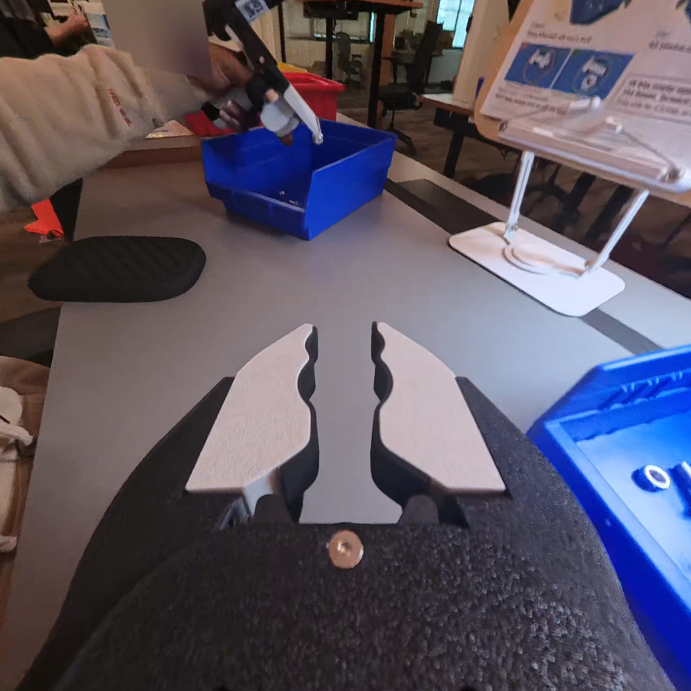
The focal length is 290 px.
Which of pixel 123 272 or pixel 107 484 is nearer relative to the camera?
pixel 107 484

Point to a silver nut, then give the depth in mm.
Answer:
[652, 478], 223 mm

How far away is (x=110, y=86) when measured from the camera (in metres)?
0.332

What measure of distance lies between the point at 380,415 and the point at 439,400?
1.9 cm

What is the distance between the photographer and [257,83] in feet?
1.132

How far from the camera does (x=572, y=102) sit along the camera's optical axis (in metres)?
0.315

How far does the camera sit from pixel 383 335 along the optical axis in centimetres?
11.7

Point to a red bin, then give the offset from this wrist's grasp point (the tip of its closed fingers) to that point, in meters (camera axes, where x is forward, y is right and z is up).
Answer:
(317, 86), offset (0.603, -0.071, 0.661)

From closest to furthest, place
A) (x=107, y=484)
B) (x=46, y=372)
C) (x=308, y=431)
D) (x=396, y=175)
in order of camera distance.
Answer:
(x=308, y=431) → (x=107, y=484) → (x=46, y=372) → (x=396, y=175)

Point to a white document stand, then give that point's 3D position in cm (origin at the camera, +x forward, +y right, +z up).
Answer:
(538, 269), at (42.9, 28.6, 11.3)

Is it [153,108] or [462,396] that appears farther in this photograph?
[153,108]

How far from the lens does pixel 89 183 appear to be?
1.846 feet

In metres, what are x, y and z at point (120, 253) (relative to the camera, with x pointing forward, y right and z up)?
(0.373, -0.290, 0.118)

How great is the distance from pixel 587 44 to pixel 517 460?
1.560 ft

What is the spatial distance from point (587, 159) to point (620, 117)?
0.132ft

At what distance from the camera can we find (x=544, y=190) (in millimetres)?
2419

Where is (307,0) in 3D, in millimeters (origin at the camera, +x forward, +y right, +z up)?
(2730, -358, 3251)

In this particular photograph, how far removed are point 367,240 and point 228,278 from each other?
22.8 cm

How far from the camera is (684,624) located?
14.3cm

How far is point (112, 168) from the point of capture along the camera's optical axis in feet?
2.044

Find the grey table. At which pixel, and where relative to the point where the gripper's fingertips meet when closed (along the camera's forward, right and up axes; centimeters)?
[336,269], offset (26.9, -1.2, 10.1)
